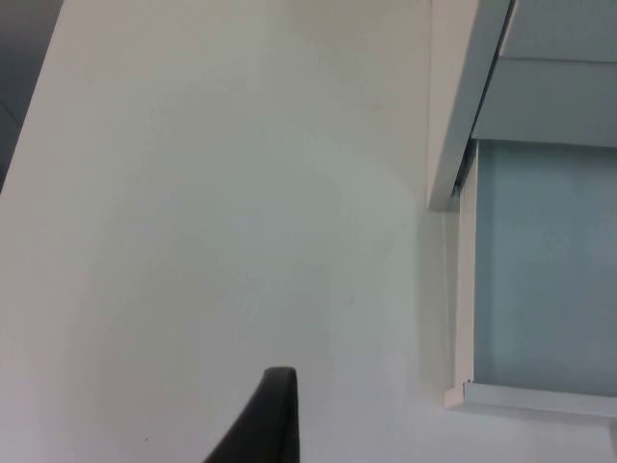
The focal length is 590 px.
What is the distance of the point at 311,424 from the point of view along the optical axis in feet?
1.353

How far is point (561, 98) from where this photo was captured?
349mm

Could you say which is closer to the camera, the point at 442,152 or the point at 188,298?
the point at 442,152

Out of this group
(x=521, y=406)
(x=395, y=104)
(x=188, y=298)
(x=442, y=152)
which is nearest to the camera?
(x=521, y=406)

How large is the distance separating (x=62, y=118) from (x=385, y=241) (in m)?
0.318

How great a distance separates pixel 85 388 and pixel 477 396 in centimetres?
27.5

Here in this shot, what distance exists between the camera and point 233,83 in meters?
0.557

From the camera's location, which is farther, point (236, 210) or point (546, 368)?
point (236, 210)

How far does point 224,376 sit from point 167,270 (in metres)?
0.100

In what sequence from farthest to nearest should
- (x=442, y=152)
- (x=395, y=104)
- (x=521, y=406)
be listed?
(x=395, y=104)
(x=442, y=152)
(x=521, y=406)

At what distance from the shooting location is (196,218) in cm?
49.3

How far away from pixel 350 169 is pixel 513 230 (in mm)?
142

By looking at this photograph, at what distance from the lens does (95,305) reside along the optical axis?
462mm

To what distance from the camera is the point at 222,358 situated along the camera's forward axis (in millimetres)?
437

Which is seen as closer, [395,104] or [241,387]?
[241,387]

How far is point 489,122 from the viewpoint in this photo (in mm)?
375

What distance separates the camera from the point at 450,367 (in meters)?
0.426

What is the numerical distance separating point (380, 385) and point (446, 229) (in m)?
0.139

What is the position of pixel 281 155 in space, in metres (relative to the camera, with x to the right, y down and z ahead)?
(-0.026, -0.076, 0.517)

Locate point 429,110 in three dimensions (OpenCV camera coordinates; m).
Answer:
(0.105, -0.118, 0.530)

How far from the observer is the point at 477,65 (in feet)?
1.075

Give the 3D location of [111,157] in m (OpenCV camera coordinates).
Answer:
(-0.177, -0.075, 0.525)

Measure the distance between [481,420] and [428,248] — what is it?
5.29 inches
